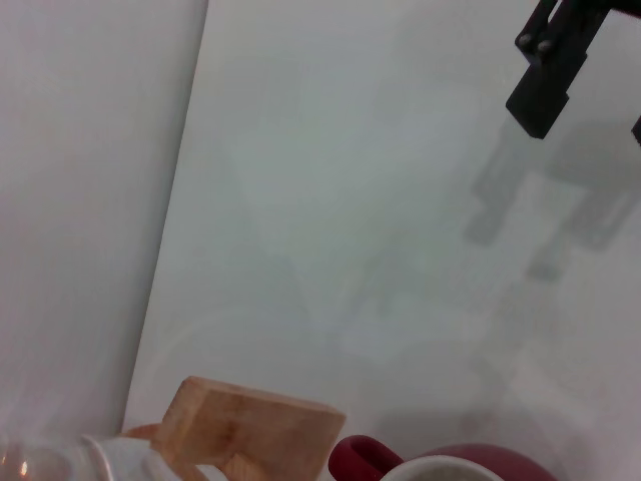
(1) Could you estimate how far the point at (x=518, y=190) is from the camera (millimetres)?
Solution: 344 millimetres
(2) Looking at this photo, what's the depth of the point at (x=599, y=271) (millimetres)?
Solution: 311 millimetres
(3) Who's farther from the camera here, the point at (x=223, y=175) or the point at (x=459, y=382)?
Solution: the point at (x=223, y=175)
